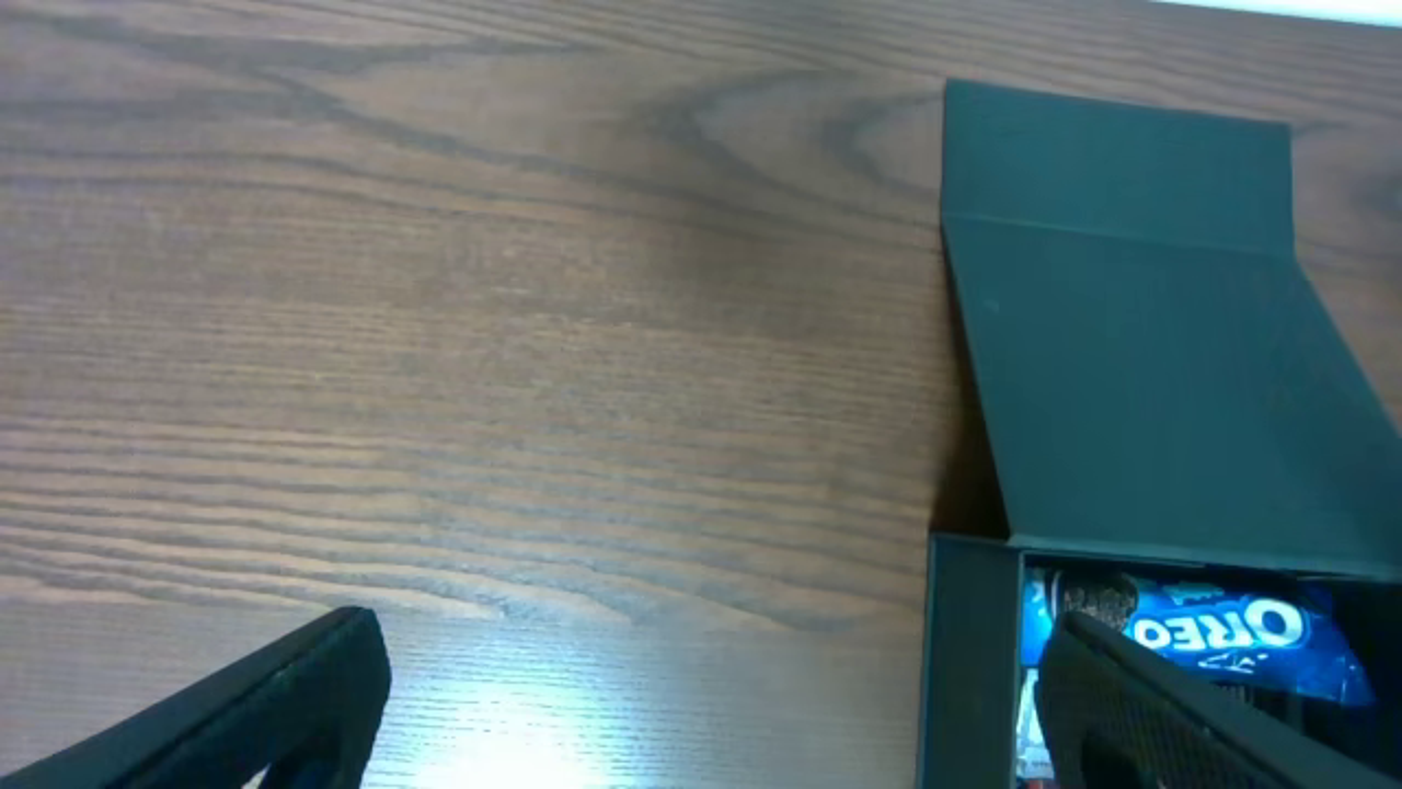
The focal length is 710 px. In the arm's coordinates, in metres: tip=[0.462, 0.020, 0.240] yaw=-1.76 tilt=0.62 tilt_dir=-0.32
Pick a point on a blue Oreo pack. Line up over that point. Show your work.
Blue Oreo pack: pixel (1249, 638)
Where the gripper would land: (654, 548)
Gap right in the image ≈ 0.259 m
Gap up in the image ≈ -0.035 m
Image right, in the arm's axes = (cos(yaw), sin(yaw)) = (cos(-1.76), sin(-1.76)) = (-0.188, -0.982)
Image up, in the arm's axes = (-sin(yaw), cos(yaw)) = (0.982, -0.188)
Move = gap right × image right + gap up × image up = 0.259 × (-0.188, -0.982) + (-0.035) × (0.982, -0.188) = (-0.083, -0.248) m
New position = tip + move = (0.462, 0.020) + (-0.083, -0.248) = (0.379, -0.228) m
Length of the move = √((-0.083)² + (-0.248)²) = 0.262 m
Lined up already (within 0.02 m)? 0.262 ≥ 0.02, so no
